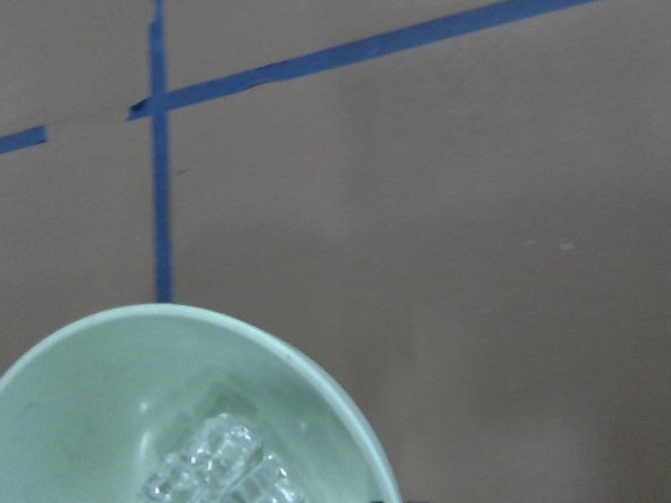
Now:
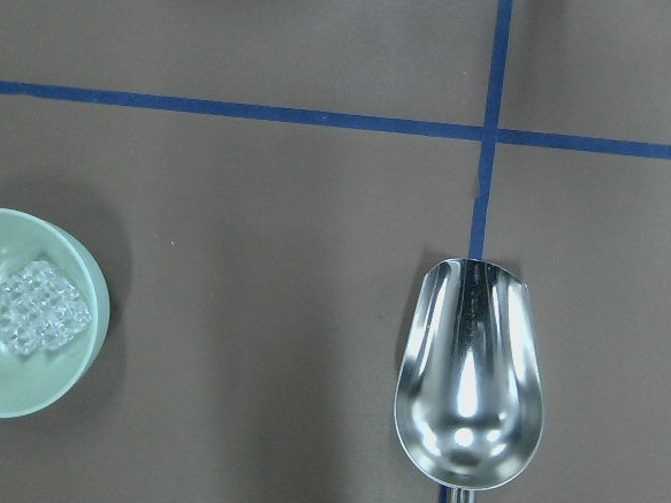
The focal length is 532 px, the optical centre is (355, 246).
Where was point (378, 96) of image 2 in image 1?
out of view
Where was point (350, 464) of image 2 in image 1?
out of view
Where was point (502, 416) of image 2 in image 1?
out of view
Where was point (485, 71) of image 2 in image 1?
out of view
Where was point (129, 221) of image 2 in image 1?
[474, 228]
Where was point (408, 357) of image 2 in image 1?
out of view
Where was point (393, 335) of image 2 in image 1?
out of view
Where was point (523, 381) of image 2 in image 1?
out of view
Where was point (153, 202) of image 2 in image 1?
[510, 183]
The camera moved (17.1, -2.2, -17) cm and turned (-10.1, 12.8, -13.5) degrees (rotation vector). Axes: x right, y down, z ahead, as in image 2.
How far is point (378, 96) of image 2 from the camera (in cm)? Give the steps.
Match in image 1: out of view, so can't triangulate
Depth ≈ 37.8 cm
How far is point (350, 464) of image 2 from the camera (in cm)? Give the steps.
Match in image 1: out of view, so can't triangulate
Depth ≈ 38.7 cm
